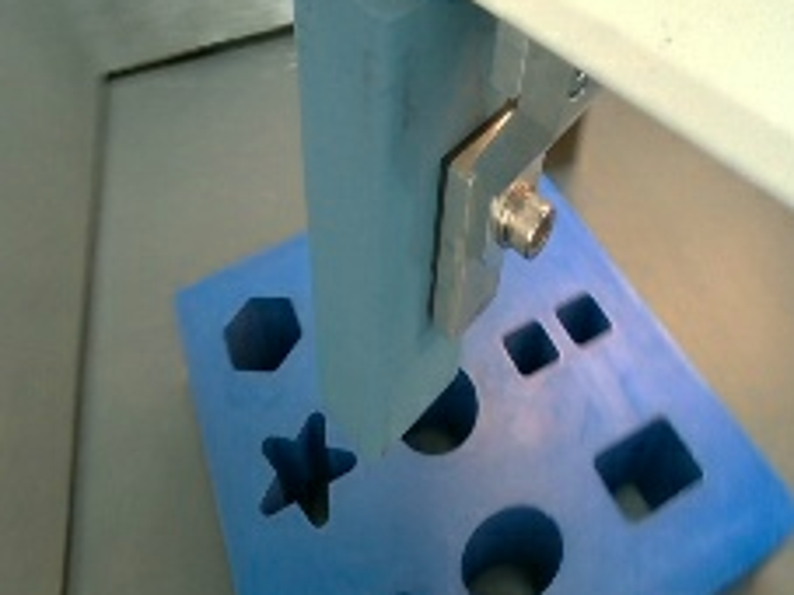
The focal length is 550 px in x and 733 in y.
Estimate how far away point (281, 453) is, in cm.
26.9
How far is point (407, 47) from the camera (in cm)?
9.3
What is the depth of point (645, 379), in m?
0.27
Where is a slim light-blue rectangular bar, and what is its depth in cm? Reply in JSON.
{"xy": [393, 183], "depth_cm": 10.8}
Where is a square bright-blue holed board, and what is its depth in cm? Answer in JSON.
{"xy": [694, 526], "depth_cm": 23.1}
